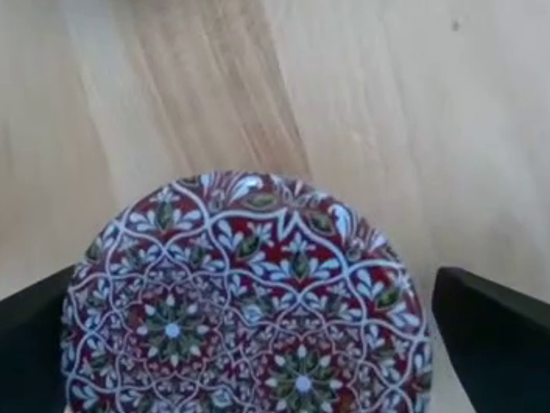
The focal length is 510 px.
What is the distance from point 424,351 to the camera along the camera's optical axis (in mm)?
84

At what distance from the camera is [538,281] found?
0.390ft

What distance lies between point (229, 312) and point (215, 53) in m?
0.065

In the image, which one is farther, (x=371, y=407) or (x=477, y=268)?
(x=477, y=268)

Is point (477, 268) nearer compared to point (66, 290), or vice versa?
point (66, 290)

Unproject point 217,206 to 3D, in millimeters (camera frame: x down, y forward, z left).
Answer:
(0, 81, 9)

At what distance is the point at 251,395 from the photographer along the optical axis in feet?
0.272

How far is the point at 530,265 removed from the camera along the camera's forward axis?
0.119 m

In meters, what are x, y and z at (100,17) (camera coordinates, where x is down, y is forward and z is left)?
(-0.046, 0.120, 0.043)

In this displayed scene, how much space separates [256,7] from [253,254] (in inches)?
2.58

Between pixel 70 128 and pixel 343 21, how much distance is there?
7.0 cm

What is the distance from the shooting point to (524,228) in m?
0.119

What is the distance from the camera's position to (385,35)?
11.8 centimetres

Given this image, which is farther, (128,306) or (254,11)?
(254,11)

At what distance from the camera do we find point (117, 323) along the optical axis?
0.082 m

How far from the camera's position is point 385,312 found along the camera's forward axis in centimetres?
8.3

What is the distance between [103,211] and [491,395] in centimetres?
9.1
